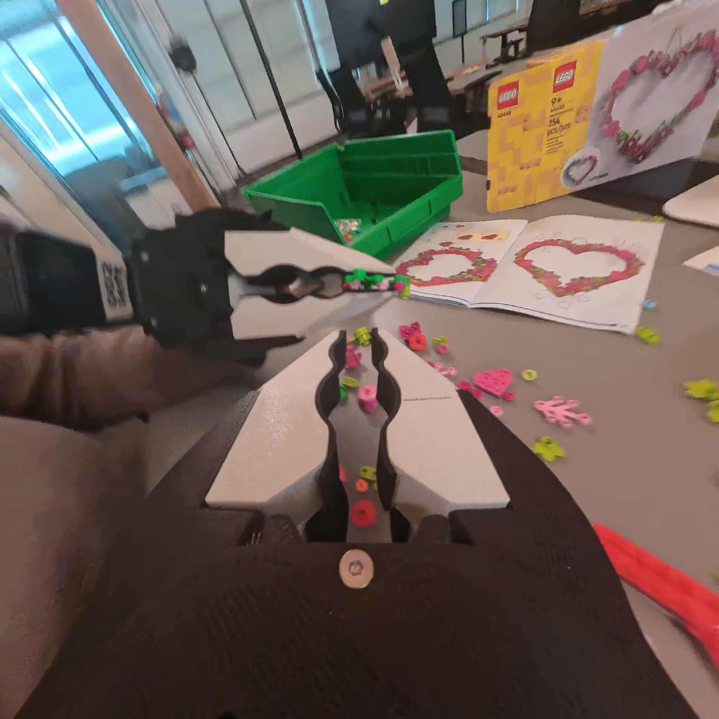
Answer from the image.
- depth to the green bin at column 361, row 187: 57 centimetres
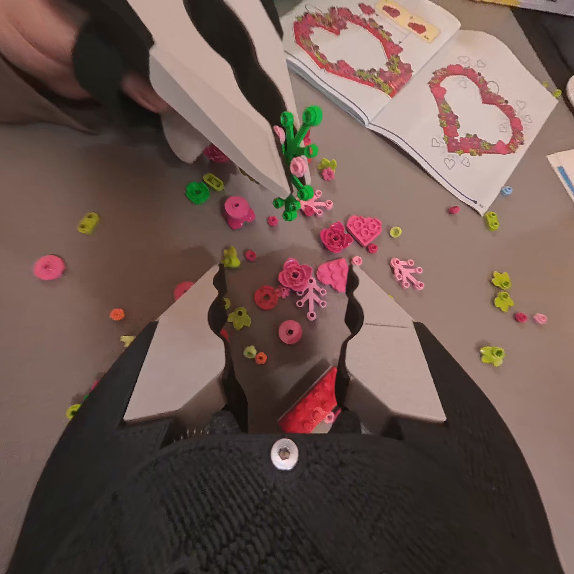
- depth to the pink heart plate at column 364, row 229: 18 centimetres
